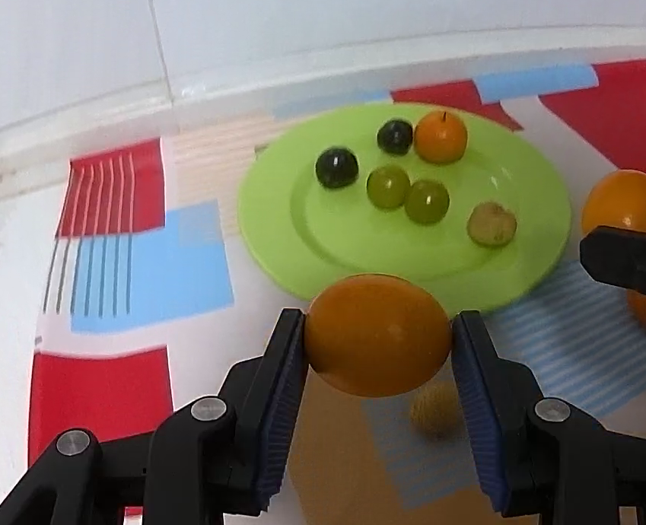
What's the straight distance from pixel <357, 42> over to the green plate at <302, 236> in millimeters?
200 millimetres
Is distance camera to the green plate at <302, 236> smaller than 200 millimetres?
no
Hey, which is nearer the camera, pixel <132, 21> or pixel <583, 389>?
pixel <583, 389>
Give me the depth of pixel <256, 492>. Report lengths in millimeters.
69 millimetres
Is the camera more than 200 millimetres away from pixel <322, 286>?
yes
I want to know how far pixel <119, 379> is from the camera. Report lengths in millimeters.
235 millimetres
